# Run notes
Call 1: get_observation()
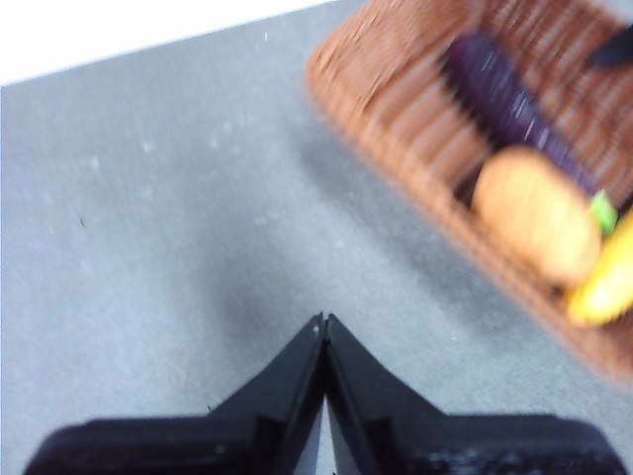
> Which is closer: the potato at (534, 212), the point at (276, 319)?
potato at (534, 212)
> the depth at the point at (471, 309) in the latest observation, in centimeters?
46.1
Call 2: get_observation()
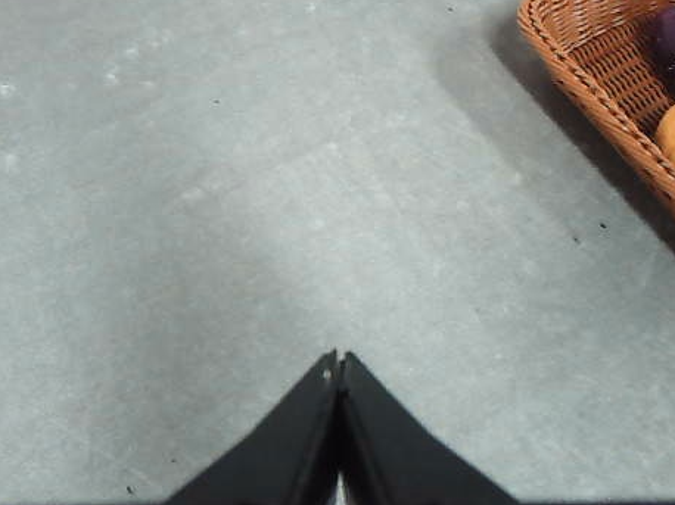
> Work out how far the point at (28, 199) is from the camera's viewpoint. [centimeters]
49.0
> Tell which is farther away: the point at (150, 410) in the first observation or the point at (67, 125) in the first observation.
point at (67, 125) in the first observation
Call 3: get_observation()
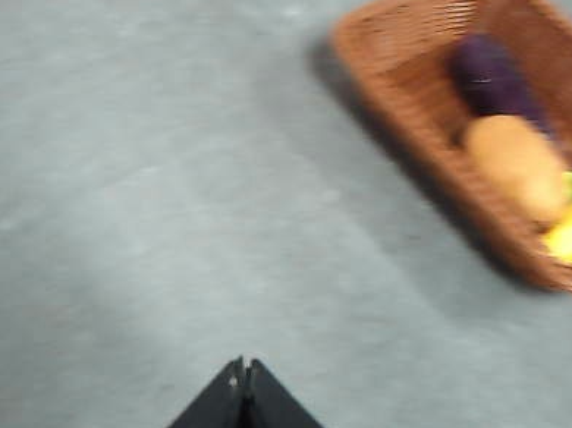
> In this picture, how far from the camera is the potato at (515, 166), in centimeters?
49.4
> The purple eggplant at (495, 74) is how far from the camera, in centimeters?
57.0
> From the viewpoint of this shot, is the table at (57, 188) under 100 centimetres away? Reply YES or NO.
YES
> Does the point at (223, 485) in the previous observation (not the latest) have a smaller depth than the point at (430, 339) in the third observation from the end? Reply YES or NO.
YES
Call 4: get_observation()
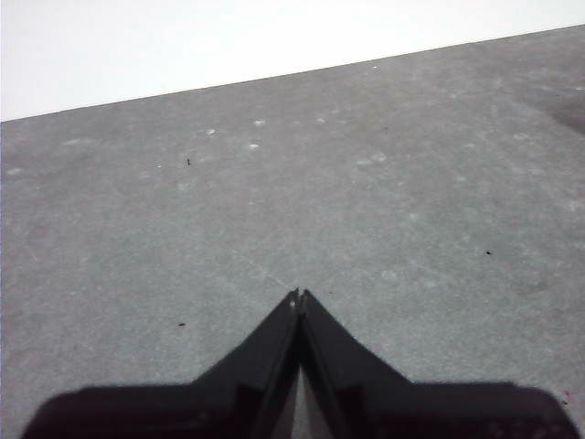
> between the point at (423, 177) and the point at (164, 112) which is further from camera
point at (164, 112)
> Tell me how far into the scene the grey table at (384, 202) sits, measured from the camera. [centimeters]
36.7
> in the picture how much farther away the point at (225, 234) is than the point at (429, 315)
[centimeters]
9.4
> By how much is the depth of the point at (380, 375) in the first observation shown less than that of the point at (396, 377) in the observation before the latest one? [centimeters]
35.6
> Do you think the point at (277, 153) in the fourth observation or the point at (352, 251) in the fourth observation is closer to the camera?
point at (352, 251) in the fourth observation
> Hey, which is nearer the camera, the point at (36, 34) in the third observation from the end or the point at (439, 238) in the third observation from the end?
point at (439, 238) in the third observation from the end
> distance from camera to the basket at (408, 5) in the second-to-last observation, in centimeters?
57.5
